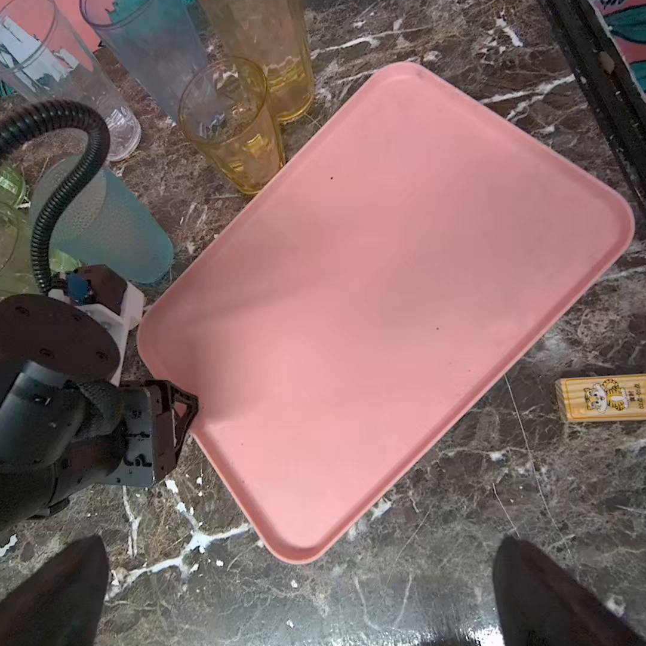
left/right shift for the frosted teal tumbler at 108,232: Left by 15.8cm.
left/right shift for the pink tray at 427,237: Right by 12.1cm.
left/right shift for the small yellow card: Right by 23.1cm.
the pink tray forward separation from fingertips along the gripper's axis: 29.4cm.
